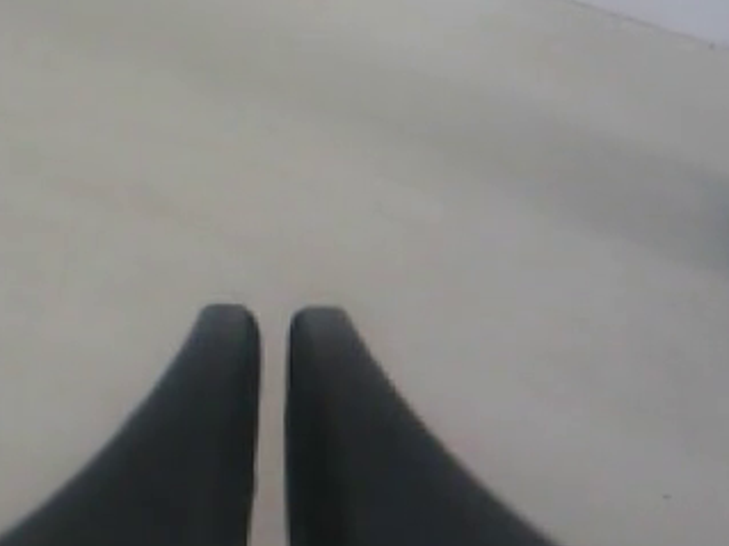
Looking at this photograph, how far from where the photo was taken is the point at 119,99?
1.560ft

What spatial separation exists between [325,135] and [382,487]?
0.425m

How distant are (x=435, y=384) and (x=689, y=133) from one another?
0.891ft

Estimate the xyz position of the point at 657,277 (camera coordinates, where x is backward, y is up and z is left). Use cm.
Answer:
(-49.2, -0.1, -12.3)

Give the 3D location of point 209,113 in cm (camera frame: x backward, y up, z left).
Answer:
(-48.8, 7.0, 6.8)

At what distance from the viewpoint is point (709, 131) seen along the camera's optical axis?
0.609m

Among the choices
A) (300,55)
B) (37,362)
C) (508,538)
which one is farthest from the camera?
(300,55)

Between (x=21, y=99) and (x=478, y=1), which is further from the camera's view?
(x=478, y=1)

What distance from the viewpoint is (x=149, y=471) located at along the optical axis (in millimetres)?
82

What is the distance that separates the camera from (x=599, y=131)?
57.6 cm

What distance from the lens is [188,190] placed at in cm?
44.2

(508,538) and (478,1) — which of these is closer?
(508,538)

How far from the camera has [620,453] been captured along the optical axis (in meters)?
0.405

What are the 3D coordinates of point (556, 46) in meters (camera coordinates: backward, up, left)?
(-0.639, 0.129, -0.110)

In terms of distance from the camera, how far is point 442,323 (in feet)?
1.403

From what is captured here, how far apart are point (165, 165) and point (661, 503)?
22.1cm

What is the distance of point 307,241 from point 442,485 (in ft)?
1.178

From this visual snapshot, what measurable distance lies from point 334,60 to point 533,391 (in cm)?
21.6

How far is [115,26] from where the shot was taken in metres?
0.521

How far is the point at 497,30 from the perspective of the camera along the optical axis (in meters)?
0.633

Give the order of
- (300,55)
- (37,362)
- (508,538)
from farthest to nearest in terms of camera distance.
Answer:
1. (300,55)
2. (37,362)
3. (508,538)

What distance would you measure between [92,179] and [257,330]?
0.338m

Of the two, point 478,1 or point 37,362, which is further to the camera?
point 478,1
